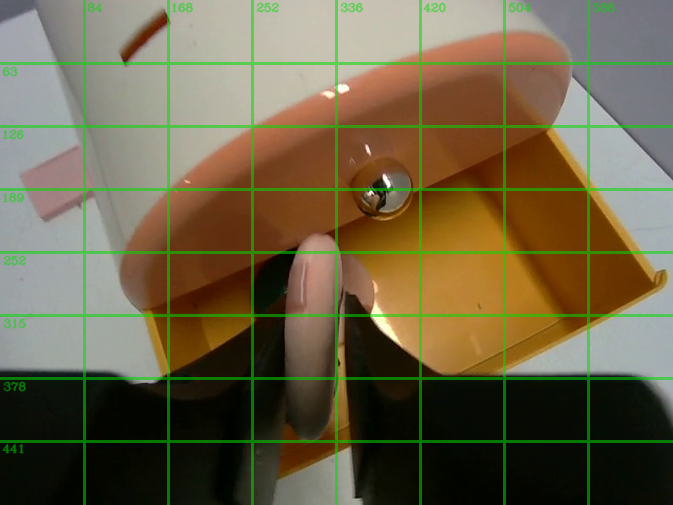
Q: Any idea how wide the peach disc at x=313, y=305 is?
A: 1.3 cm.
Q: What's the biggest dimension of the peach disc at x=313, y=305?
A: 5.7 cm.
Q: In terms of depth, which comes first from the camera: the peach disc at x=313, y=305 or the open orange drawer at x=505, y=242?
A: The peach disc.
